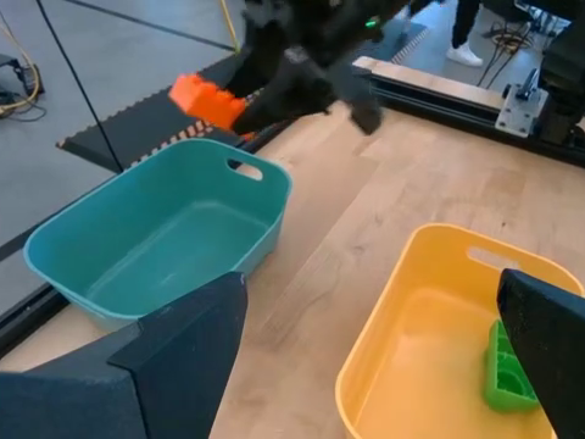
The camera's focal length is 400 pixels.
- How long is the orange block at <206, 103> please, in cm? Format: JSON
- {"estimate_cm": 5.1}
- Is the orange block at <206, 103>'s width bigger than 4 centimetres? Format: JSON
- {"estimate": false}
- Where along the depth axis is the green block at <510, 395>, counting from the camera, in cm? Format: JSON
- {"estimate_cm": 29.1}
